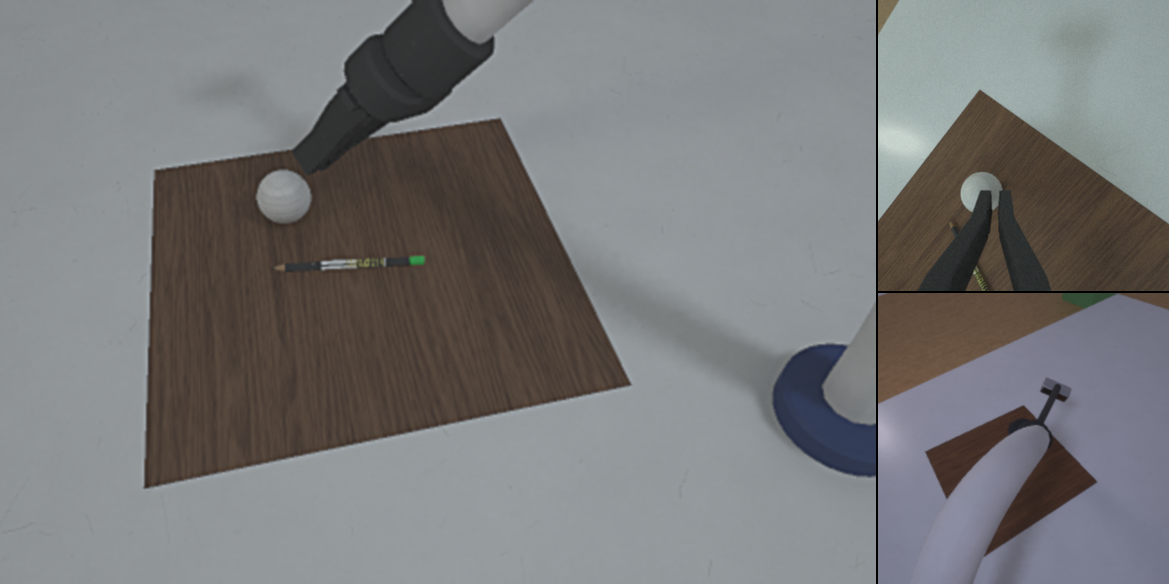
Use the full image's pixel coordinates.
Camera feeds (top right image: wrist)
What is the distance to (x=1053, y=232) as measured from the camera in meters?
0.162

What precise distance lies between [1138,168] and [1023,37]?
0.210m

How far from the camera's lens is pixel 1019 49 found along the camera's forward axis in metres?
0.237

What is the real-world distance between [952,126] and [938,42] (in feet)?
0.544

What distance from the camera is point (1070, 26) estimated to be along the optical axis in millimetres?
224

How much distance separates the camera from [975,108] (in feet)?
0.757

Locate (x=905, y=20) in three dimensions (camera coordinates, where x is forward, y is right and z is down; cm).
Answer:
(34.3, -23.6, -24.5)

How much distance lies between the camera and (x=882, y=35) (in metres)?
0.357

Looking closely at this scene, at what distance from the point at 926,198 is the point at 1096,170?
0.210 metres

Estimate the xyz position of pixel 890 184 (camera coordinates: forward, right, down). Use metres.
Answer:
(0.240, -0.205, 0.061)

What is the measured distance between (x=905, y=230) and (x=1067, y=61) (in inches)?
11.74

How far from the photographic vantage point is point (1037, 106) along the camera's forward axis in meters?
0.206

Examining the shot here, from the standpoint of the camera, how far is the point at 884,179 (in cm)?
24.6

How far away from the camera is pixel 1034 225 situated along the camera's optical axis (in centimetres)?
16.8
